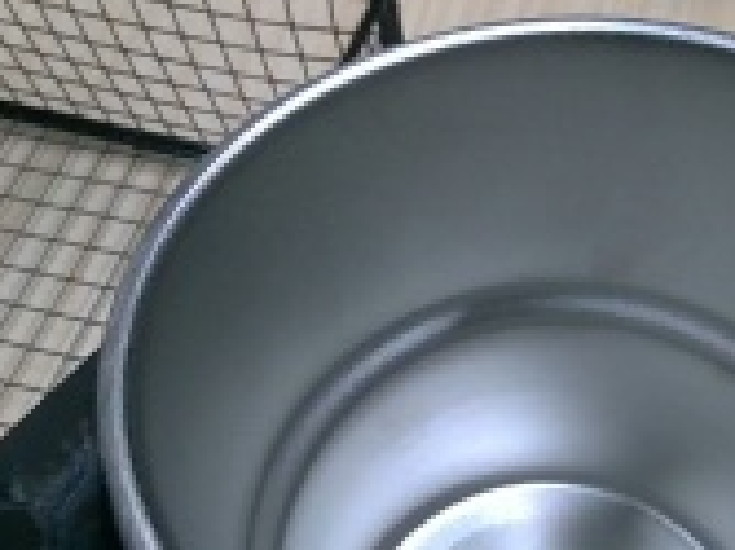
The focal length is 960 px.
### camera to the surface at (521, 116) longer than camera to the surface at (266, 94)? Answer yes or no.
no

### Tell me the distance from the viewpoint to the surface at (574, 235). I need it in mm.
97 millimetres

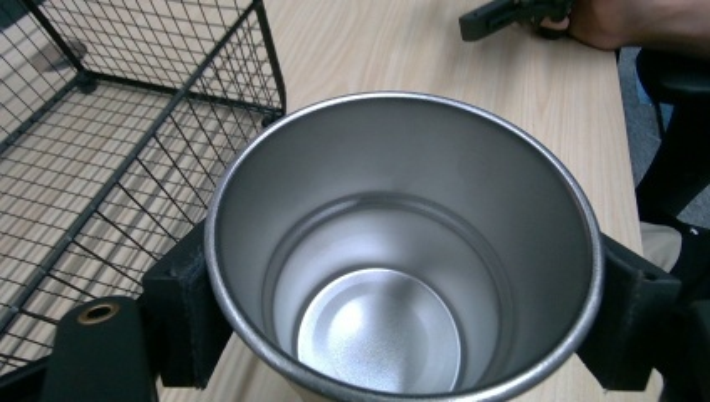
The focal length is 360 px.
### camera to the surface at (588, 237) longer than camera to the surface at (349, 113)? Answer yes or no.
no

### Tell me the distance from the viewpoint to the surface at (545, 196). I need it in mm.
76 millimetres

